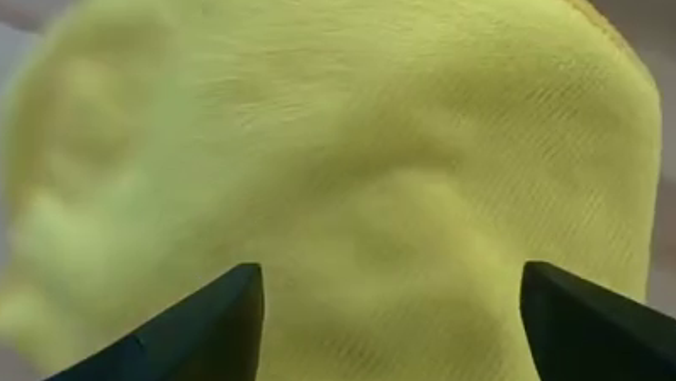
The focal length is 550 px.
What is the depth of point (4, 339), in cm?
17.2
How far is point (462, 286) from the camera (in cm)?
11.8
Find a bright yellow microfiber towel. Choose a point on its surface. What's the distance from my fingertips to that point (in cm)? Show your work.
Where the fingertips would meet: pixel (402, 285), depth: about 10.9 cm
Bright yellow microfiber towel: pixel (328, 97), depth: about 11.3 cm
Forward = object depth - fingertip depth = 11.3 - 10.9 = 0.4 cm
Right of the fingertips: about -1.5 cm
Down from the fingertips: about -3.8 cm
Straight-line distance = sqrt(forward^2 + right^2 + down^2) = sqrt(0.4^2 + (-1.5)^2 + (-3.8)^2) = 4.1 cm
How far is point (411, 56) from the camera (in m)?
0.112
